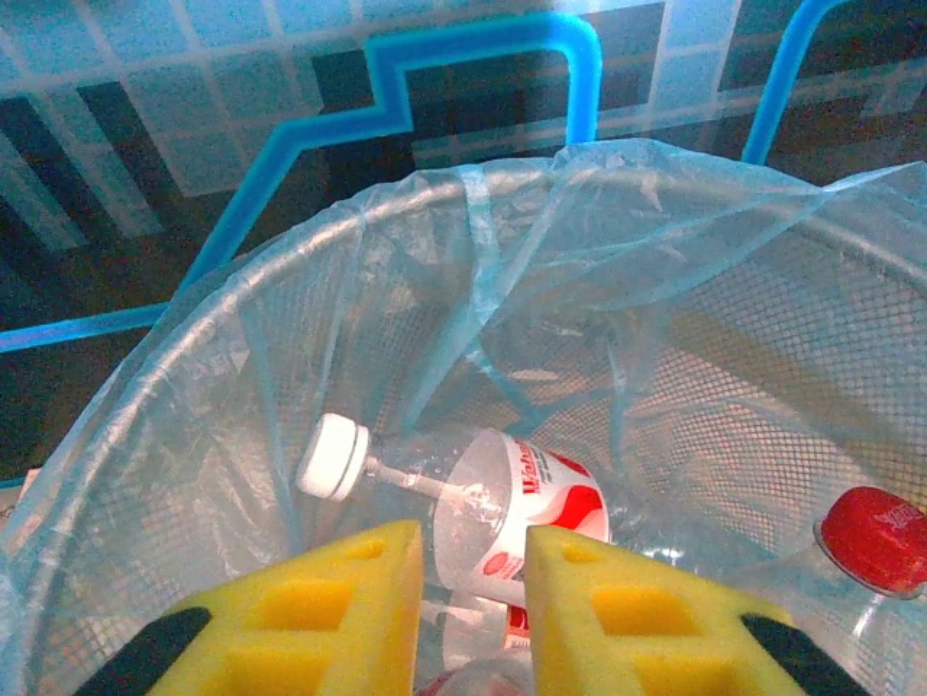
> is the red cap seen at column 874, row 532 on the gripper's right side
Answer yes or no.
Yes.
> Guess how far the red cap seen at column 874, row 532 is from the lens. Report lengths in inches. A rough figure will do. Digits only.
7
